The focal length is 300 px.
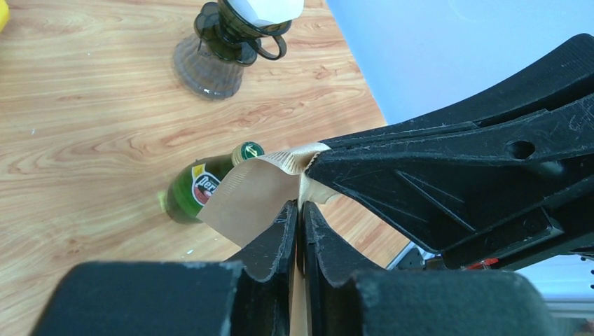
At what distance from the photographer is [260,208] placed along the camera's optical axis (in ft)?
0.505

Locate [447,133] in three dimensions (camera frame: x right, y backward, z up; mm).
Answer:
(61, -125, 16)

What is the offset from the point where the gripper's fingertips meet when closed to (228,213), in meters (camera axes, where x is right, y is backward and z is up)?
(-0.038, -0.009, -0.005)

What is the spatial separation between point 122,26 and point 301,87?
0.324 meters

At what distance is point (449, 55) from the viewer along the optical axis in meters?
0.703

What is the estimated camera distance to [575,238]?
0.385 feet

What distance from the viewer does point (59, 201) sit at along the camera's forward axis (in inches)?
12.71

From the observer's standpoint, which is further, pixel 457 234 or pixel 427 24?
pixel 427 24

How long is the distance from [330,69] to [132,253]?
0.557m

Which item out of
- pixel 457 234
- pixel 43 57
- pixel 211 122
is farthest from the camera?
pixel 211 122

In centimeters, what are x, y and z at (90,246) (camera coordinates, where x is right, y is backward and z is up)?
(-23.2, -32.7, -8.2)

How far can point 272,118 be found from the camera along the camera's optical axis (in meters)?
0.548

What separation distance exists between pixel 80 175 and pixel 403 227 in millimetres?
360

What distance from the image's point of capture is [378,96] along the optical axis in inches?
33.65

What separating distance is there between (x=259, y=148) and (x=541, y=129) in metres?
0.206

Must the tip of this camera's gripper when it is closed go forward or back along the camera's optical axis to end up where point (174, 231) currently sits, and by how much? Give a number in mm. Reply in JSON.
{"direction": "forward", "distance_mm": 236}

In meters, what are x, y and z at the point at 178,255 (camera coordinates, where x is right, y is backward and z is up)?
(-0.156, -0.380, -0.106)

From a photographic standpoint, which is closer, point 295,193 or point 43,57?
point 295,193

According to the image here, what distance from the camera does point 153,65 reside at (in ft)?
1.442

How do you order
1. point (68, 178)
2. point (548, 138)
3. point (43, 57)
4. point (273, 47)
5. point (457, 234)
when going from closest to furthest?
point (548, 138)
point (457, 234)
point (68, 178)
point (43, 57)
point (273, 47)

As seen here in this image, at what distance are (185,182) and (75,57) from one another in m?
0.232

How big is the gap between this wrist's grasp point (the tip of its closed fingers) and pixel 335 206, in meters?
0.433

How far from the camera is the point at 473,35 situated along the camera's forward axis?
0.660 m

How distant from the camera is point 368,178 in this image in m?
0.132

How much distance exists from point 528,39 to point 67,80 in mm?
792

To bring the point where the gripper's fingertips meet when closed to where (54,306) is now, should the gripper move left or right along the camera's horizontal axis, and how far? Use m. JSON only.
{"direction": "left", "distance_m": 0.024}

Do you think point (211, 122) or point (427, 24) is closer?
point (211, 122)
